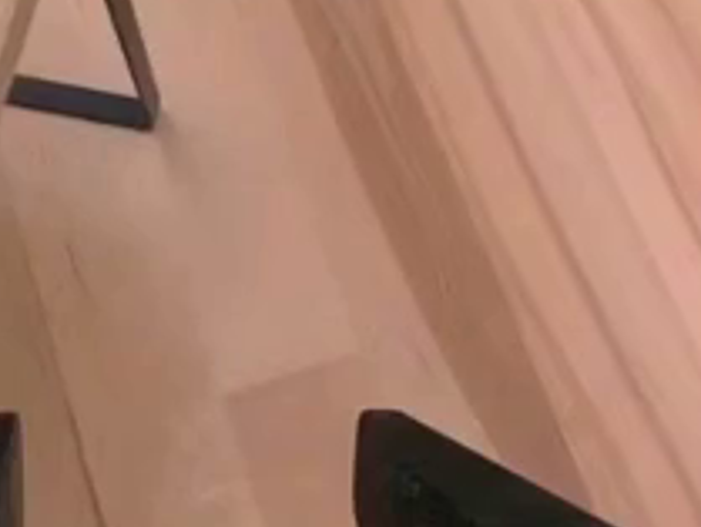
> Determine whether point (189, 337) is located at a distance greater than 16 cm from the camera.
yes
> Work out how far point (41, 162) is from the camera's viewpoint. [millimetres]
358 mm
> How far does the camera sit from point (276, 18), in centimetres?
37.9 cm
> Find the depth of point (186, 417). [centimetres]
33.8 cm
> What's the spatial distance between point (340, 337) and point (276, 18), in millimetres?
114 mm
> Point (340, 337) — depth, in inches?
13.7 in
